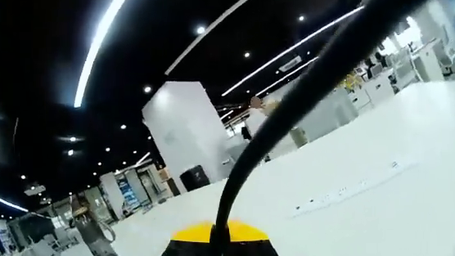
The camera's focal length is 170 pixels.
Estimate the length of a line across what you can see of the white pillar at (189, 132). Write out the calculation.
True span ≈ 135.4 cm
Endpoints: (158, 148), (218, 118)
Span in the image = √((218 - 158)² + (148 - 118)²) = 67 px
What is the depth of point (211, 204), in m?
0.71
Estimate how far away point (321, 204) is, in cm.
27.9
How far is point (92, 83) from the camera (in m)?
2.23
